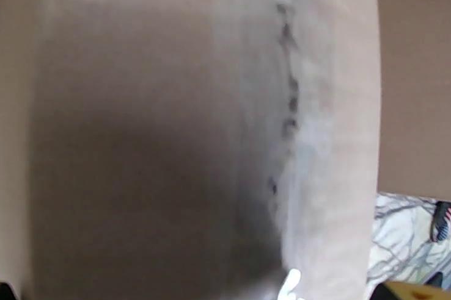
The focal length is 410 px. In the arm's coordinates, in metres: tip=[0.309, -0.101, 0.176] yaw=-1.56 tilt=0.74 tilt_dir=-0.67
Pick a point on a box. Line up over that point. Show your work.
Box: at (155, 66)
Where the gripper would land: (171, 296)
Gap right in the picture ≈ -0.007 m
Gap up in the picture ≈ 0.054 m
Picture right, in the arm's axes = (cos(yaw), sin(yaw)) = (cos(-1.56), sin(-1.56)) = (0.011, -1.000)
Picture up, in the arm's axes = (-sin(yaw), cos(yaw)) = (1.000, 0.011)
Move = gap right * picture right + gap up * picture up = -0.007 * (0.011, -1.000) + 0.054 * (1.000, 0.011) = (0.054, 0.008) m
Goal = tip + move = (0.309, -0.101) + (0.054, 0.008) = (0.363, -0.093) m
Distance to move = sqrt(0.054^2 + 0.008^2) = 0.055 m
Lined up already (within 0.02 m)? 0.055 >= 0.02, so no
